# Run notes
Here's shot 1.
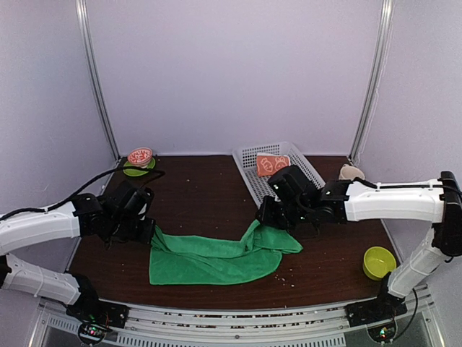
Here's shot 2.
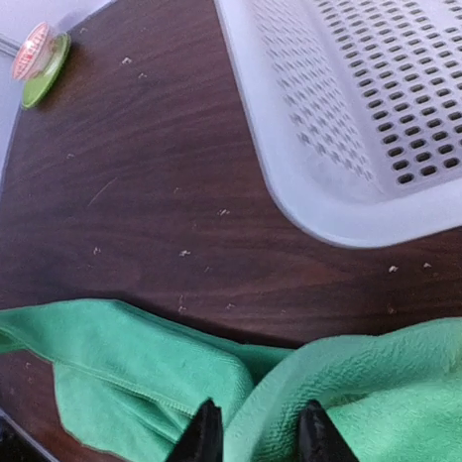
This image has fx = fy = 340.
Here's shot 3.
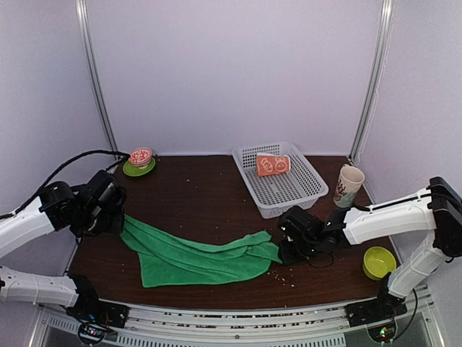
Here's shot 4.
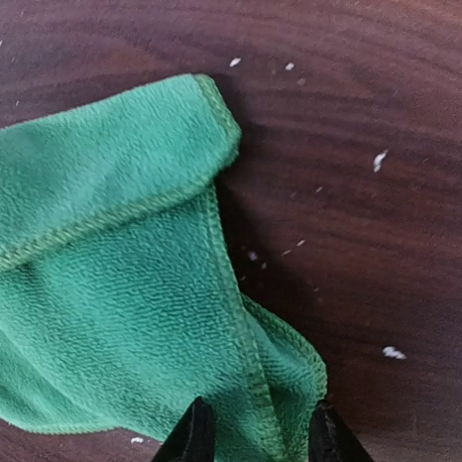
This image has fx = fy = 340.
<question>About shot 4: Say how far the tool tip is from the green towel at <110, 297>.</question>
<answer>5.9 cm</answer>
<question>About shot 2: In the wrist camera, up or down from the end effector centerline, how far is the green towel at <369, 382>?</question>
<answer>0.9 cm up</answer>
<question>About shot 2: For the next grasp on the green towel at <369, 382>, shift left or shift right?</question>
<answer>right</answer>
